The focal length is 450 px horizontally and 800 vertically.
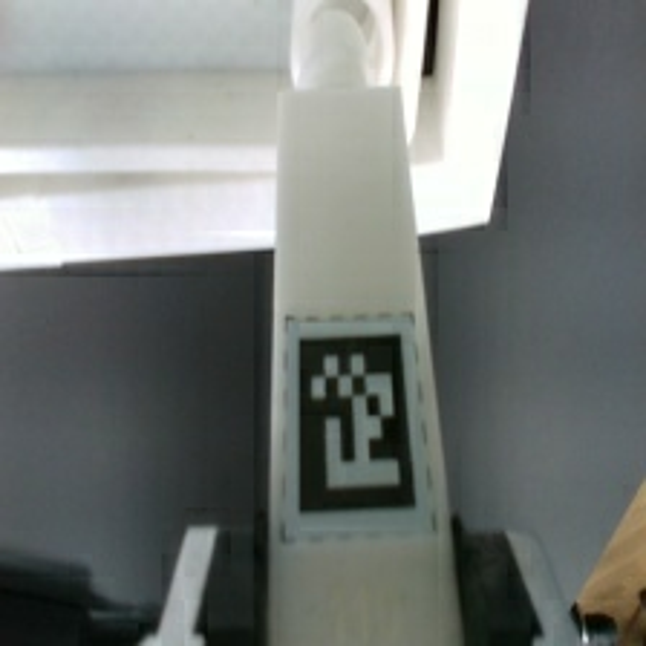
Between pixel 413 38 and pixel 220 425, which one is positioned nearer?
pixel 413 38

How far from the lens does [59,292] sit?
23.7 centimetres

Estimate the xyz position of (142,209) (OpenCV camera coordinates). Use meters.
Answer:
(-0.071, -0.024, 0.175)

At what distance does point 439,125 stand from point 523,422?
17.0 cm

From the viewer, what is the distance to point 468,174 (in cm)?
16.9

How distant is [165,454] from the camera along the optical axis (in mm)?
307

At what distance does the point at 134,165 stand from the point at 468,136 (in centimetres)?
12.1

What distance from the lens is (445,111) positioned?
16.1 centimetres

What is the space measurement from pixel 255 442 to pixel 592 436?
0.222m

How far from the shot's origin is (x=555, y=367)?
0.267 metres

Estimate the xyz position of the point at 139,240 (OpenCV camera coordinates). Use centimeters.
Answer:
(-7.5, -1.7, 18.2)

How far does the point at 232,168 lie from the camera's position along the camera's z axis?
16.9 cm

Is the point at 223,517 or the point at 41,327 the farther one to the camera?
the point at 223,517

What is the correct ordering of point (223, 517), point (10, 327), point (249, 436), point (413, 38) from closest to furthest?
point (413, 38), point (10, 327), point (249, 436), point (223, 517)

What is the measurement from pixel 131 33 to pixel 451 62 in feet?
0.383

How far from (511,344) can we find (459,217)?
0.328 feet

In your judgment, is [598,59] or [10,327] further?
[10,327]

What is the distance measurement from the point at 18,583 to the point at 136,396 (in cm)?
22.5

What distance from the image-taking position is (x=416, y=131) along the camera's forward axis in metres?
0.170

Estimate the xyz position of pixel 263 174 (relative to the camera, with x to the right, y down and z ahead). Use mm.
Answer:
(-24, -30, 170)

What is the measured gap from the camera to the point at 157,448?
11.96 inches

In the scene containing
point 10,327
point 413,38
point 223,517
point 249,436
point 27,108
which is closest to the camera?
point 413,38

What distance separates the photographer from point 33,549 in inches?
14.56
